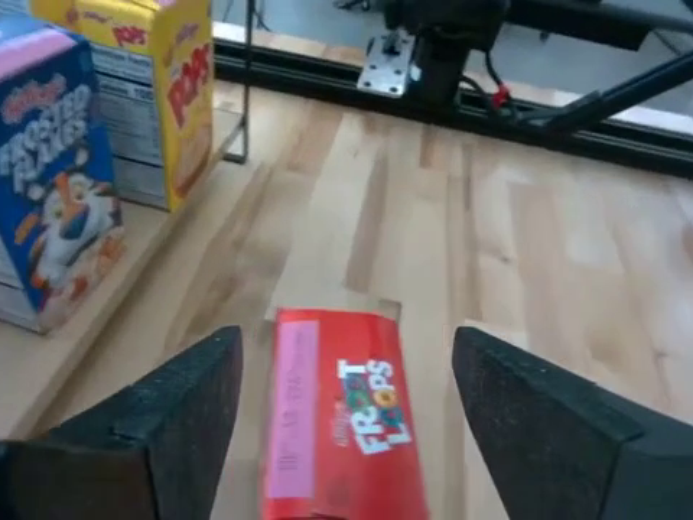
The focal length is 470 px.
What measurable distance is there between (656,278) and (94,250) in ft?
1.372

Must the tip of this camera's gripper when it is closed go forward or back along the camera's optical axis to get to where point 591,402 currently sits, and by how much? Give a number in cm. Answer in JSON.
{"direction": "back", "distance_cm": 3.8}

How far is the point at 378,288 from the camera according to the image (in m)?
0.338

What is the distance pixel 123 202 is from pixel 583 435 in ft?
0.952

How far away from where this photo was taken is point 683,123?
0.632 m

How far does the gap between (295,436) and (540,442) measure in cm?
6.7

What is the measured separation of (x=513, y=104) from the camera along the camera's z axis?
544 millimetres

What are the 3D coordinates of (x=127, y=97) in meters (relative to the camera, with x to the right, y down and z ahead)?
(-0.116, -0.086, 0.239)

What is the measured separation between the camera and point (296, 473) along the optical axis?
4.59 inches

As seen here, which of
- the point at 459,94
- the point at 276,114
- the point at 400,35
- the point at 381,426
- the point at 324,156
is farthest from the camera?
the point at 400,35

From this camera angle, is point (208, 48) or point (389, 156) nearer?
point (208, 48)

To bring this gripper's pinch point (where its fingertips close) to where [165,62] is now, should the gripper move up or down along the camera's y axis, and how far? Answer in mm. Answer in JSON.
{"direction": "up", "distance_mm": 120}

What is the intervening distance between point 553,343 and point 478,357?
0.264m

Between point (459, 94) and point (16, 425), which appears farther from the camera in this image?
point (459, 94)

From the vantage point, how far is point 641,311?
36.9 centimetres

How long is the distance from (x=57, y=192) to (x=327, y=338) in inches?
5.36

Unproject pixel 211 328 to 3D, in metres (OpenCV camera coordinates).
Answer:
(-0.085, 0.043, 0.287)

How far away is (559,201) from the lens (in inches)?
18.23

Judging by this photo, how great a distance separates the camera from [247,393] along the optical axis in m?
0.261

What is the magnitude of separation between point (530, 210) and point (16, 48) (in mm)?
407

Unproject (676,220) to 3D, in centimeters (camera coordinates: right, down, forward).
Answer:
(31.4, -3.8, 47.1)

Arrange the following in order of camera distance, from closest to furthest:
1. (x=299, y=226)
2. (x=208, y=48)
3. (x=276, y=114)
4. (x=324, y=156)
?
(x=208, y=48) → (x=299, y=226) → (x=324, y=156) → (x=276, y=114)

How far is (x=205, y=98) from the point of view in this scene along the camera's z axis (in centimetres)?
29.6

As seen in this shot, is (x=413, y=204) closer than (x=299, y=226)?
No

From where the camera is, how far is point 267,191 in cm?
39.9

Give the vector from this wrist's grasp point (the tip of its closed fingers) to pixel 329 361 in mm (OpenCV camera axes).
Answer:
(-6, 10, 29)

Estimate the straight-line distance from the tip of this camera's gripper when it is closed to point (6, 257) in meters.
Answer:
0.153
